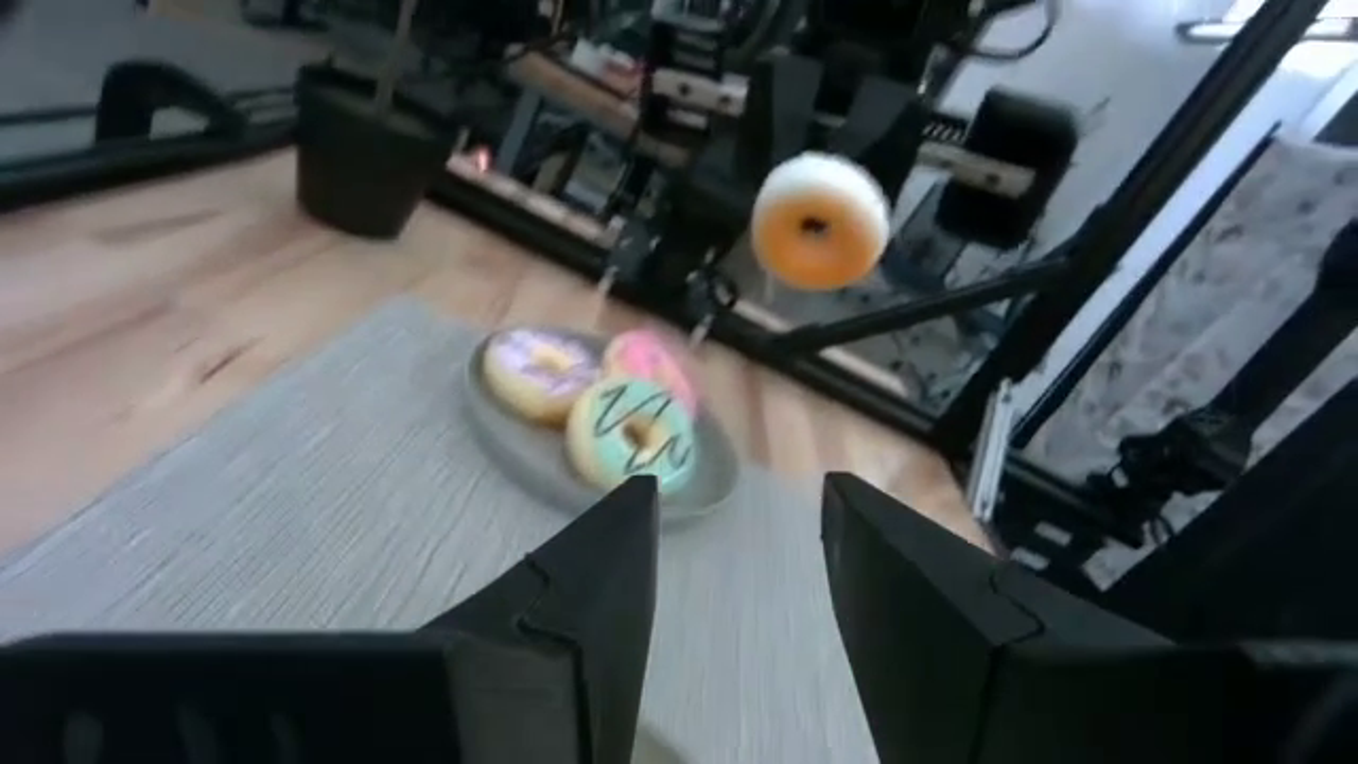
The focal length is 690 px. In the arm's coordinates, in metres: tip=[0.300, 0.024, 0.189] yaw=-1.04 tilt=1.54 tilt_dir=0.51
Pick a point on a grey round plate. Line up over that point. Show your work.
Grey round plate: pixel (525, 446)
Where the gripper would land: below the image
Gap right in the image ~ -0.038 m
Gap up in the image ~ 0.269 m
Image right, in the arm's axes = (cos(yaw), sin(yaw)) = (cos(-1.04), sin(-1.04)) = (0.506, -0.862)
Image up, in the arm's axes = (-sin(yaw), cos(yaw)) = (0.862, 0.506)
Move = gap right * image right + gap up * image up = -0.038 * (0.506, -0.862) + 0.269 * (0.862, 0.506) = (0.213, 0.169) m
Goal = tip + move = (0.300, 0.024) + (0.213, 0.169) = (0.513, 0.193) m
Distance to move = sqrt(0.213**2 + 0.169**2) = 0.272 m
Already lined up (within 0.02 m)? 0.272 >= 0.02, so no
